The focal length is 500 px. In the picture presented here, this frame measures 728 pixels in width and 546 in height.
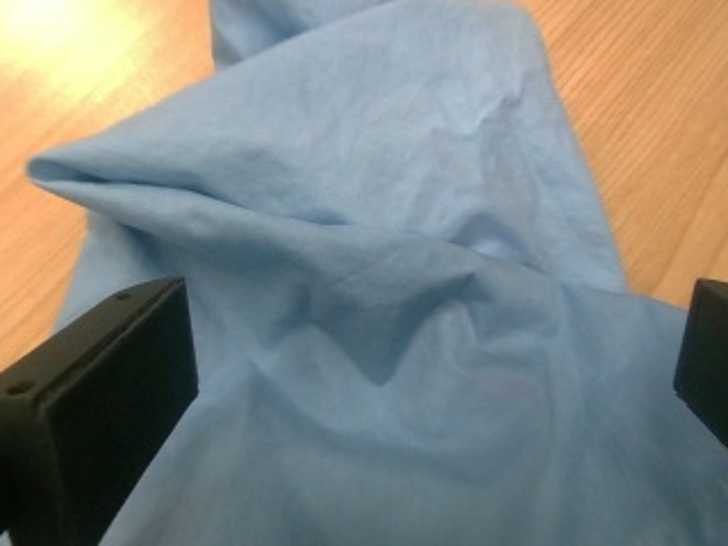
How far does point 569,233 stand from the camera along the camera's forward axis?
5.43 inches

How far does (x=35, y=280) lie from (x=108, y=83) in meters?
0.081

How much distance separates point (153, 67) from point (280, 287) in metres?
0.141

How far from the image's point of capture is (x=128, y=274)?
125 millimetres

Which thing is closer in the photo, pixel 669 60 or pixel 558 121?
pixel 558 121

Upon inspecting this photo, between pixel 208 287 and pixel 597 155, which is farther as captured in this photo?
pixel 597 155

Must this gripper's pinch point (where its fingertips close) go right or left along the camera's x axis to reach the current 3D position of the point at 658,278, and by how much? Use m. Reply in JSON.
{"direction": "right", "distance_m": 0.079}

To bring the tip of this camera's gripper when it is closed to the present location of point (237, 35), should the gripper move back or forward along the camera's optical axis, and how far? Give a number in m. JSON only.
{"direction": "forward", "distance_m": 0.022}

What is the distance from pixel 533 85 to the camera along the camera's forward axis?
0.131 m

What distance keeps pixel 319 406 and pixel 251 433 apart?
0.017 meters

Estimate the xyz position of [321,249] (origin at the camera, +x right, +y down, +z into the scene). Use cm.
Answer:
(-0.9, -0.5, 10.7)

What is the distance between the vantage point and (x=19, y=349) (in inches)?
6.51

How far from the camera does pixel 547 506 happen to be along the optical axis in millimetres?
99

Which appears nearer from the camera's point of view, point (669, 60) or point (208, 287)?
point (208, 287)

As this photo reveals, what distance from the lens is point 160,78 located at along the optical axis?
0.641 feet

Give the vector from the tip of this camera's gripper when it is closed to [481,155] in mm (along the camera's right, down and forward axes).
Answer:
(13, -36, 8)

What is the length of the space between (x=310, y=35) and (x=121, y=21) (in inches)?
5.06

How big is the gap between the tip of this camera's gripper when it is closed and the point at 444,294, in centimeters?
0.5

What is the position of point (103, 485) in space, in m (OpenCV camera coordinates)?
(-0.034, 0.028, 0.066)

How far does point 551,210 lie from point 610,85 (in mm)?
76

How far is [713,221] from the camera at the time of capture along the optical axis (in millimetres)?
157

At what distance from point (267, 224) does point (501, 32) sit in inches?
3.27

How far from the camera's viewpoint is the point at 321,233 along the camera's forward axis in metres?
0.108

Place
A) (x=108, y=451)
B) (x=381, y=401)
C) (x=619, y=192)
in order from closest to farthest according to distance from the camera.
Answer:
(x=108, y=451) < (x=381, y=401) < (x=619, y=192)

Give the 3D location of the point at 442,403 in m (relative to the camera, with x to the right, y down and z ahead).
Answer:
(0.017, 0.027, 0.103)

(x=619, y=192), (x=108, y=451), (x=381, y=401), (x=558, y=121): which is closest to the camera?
(x=108, y=451)

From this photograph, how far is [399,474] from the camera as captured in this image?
0.101m
